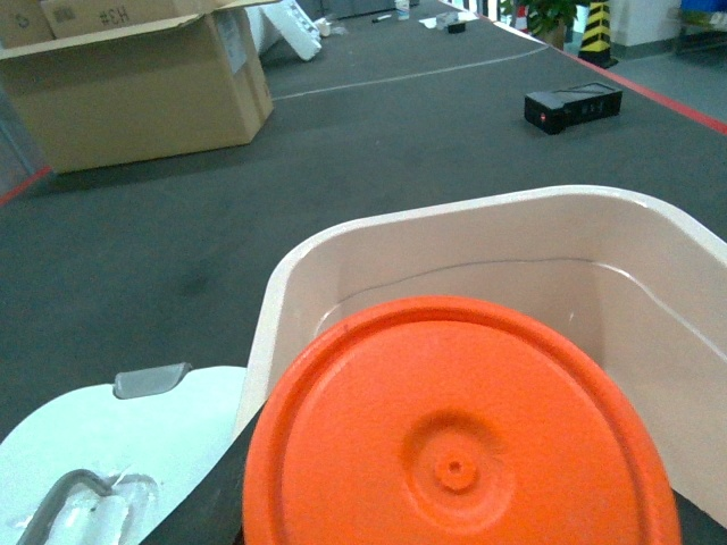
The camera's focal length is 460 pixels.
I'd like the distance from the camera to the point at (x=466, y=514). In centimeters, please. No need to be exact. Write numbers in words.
Seven centimetres

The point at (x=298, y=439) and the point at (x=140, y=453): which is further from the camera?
The point at (x=140, y=453)

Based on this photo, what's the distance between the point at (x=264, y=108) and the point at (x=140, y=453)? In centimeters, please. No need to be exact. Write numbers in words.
Ninety-one centimetres

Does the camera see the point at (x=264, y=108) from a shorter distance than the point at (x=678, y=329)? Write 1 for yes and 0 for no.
0

